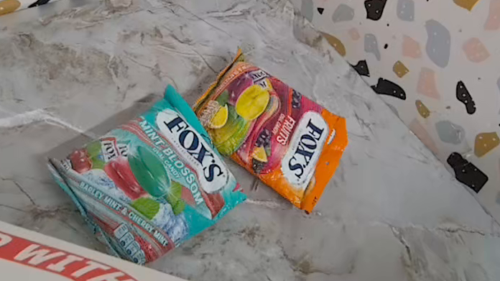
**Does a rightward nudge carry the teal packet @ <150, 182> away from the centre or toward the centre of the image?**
toward the centre

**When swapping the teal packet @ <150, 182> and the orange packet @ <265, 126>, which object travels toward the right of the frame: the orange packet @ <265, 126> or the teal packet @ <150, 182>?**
the teal packet

